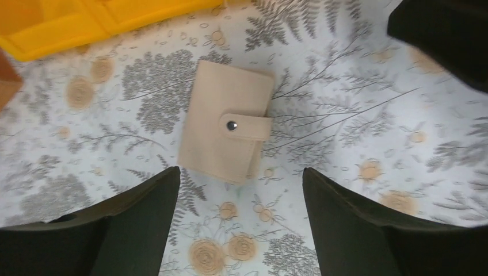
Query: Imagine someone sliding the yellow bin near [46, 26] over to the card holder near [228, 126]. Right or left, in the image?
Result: right
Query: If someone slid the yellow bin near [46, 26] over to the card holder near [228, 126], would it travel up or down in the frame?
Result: down
